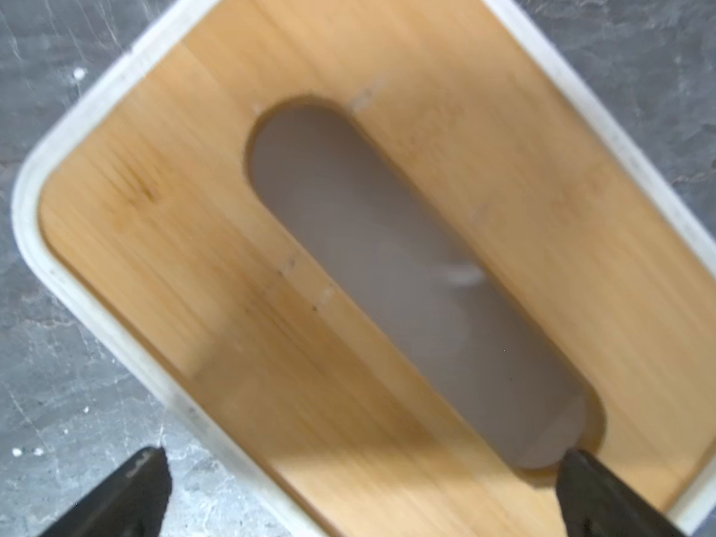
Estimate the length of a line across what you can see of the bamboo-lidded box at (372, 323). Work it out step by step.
Physical size: about 20.0 cm
Opposite edges: (227, 463), (601, 104)
Size in the image = sqrt((601 - 227)^2 + (463 - 104)^2) = 518 px
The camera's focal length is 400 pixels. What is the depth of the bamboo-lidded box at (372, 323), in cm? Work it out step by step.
Distance from the camera = focal length * physical size / size in the image = 400 * 20.0 / 518 = 15.4 cm
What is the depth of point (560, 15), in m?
0.17
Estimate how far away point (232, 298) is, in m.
0.15
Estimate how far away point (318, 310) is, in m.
0.16
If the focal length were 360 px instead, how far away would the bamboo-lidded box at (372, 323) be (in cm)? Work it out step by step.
Distance from the camera = focal length * physical size / size in the image = 360 * 20.0 / 518 = 13.9 cm
